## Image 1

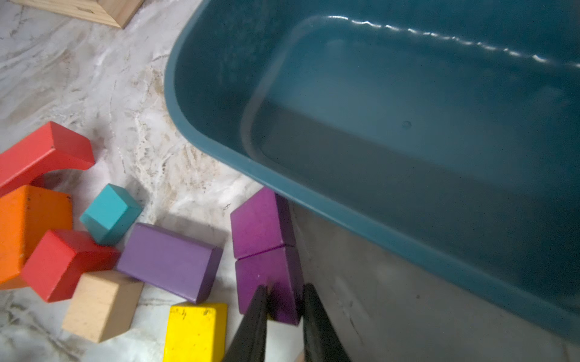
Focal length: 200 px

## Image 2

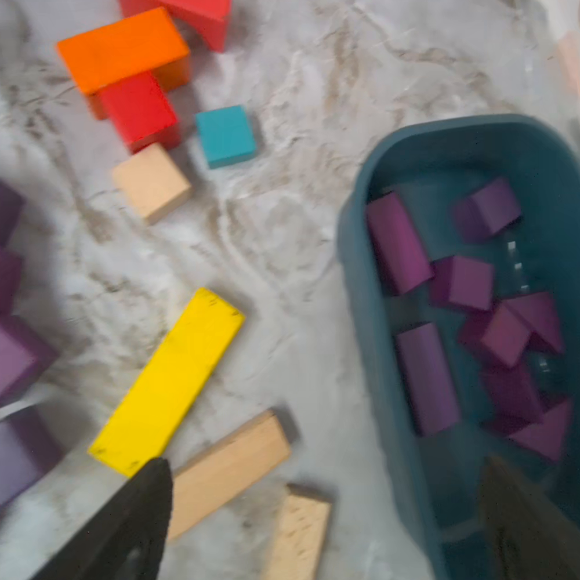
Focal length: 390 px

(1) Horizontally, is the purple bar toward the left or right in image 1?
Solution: left
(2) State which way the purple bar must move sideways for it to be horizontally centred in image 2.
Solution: left
